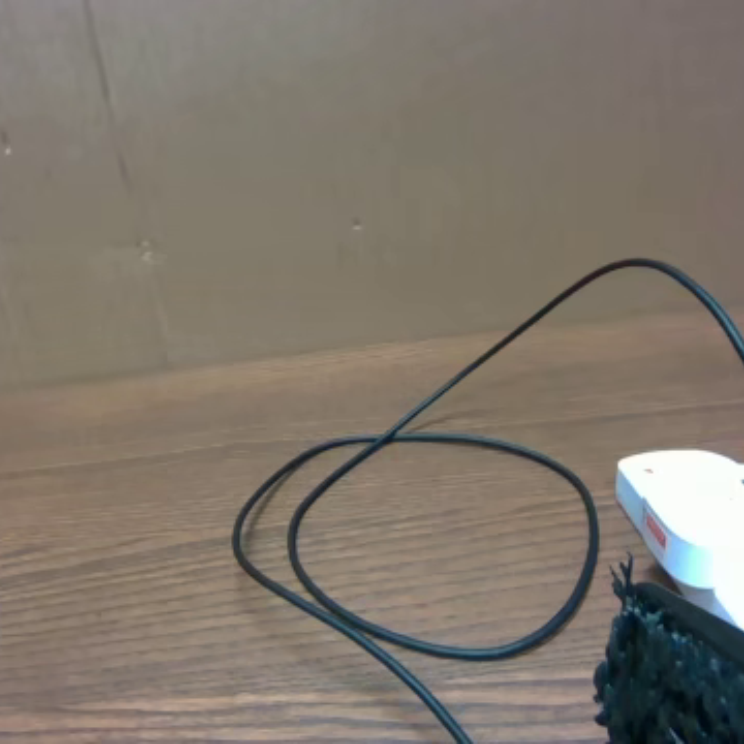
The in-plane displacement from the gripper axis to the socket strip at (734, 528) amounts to 18.4 cm to the right and 10.6 cm down.
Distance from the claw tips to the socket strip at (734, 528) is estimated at 26.3 cm.
